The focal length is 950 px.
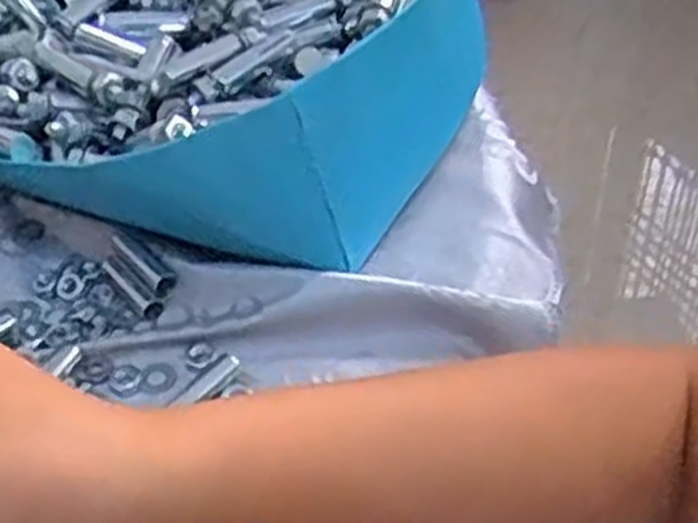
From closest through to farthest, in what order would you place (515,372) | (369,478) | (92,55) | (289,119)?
1. (369,478)
2. (515,372)
3. (289,119)
4. (92,55)

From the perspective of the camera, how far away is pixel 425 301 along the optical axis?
402 millimetres

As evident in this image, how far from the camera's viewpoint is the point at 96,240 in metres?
0.451

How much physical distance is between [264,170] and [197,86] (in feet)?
0.162

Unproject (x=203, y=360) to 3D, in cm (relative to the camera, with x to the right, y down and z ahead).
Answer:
(-6.2, 4.2, 39.8)

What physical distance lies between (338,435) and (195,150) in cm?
14.4

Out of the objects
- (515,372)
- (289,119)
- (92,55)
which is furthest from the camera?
(92,55)

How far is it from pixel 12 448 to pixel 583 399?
0.186m

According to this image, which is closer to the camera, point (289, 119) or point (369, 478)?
point (369, 478)

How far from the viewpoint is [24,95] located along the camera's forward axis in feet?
1.352

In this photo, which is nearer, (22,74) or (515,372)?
(515,372)

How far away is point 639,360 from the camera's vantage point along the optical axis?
1.161 feet

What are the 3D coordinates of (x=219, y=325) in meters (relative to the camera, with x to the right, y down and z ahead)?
(-0.056, 0.028, 0.406)

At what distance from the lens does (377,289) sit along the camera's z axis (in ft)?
1.330

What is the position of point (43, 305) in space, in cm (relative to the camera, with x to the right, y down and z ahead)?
(-14.0, 2.0, 42.9)

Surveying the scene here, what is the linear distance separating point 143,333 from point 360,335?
94 mm

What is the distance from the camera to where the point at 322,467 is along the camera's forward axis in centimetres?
27.8

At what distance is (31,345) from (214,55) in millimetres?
150

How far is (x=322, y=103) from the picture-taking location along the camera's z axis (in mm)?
386

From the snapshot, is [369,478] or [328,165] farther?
[328,165]

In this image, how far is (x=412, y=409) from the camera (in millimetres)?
298

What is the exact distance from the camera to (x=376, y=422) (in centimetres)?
29.1
